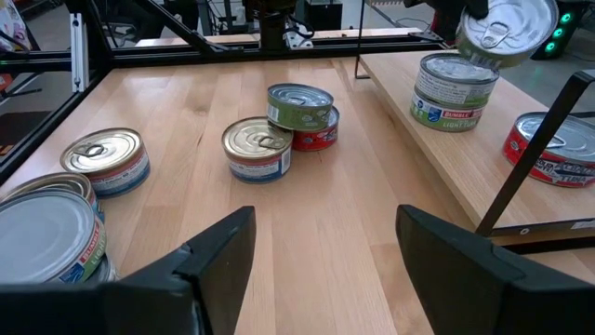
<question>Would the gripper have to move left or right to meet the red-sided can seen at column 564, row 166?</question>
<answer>The red-sided can seen at column 564, row 166? right.</answer>
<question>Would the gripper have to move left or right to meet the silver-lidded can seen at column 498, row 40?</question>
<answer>The silver-lidded can seen at column 498, row 40? right.</answer>
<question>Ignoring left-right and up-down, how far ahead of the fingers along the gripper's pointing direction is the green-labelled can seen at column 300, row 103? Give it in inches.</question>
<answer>Roughly 10.7 in.</answer>
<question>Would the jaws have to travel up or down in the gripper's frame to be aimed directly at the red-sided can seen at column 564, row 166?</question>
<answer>To aim directly at the red-sided can seen at column 564, row 166, the end effector must shift, in its own frame, down.</answer>
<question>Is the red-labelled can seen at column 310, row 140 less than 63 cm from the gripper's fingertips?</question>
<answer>yes</answer>
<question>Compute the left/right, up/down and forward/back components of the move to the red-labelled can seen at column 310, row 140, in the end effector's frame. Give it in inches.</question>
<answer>You'd move 0.4 in to the right, 2.1 in down and 11.3 in forward.</answer>
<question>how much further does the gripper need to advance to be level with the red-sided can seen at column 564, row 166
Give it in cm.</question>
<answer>16.3 cm in the pointing direction.</answer>
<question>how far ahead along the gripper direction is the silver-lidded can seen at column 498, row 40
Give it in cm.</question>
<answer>Around 24.7 cm to go.</answer>
